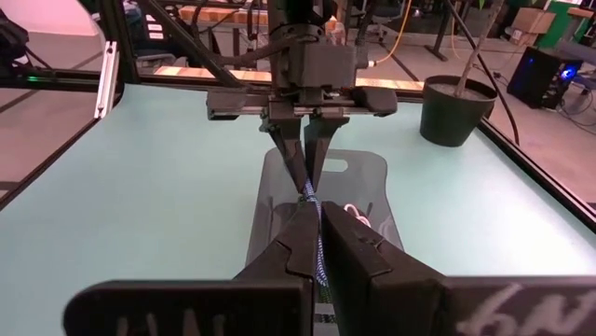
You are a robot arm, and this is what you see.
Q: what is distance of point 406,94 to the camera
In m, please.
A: 0.70 meters
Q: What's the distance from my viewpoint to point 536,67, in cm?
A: 296 centimeters
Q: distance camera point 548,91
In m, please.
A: 2.89 meters
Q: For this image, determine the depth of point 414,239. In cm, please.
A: 35 centimeters
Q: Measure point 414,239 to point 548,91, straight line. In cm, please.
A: 351 centimeters
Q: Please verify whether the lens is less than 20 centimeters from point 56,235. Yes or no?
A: No
